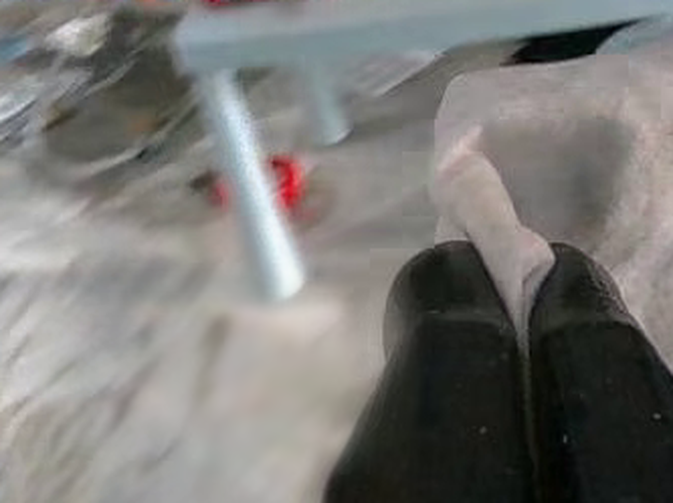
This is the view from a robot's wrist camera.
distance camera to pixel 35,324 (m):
1.4
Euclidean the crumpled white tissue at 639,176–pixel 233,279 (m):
1.3
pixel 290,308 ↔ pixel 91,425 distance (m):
0.3
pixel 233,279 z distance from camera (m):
1.4
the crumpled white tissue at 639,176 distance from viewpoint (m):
0.1
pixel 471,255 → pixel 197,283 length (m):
1.3
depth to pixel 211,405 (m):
1.2
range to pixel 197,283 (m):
1.4
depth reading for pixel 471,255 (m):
0.1
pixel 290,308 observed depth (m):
1.3
